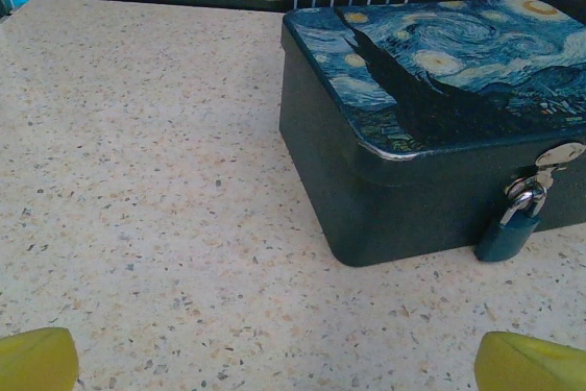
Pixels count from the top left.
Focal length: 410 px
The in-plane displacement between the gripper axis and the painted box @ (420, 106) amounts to 59 mm to the right and 32 mm up.
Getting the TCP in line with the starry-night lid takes 66 mm to the right and 40 mm up.
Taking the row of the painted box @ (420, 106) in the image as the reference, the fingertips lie below it.
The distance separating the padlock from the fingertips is 151 mm.
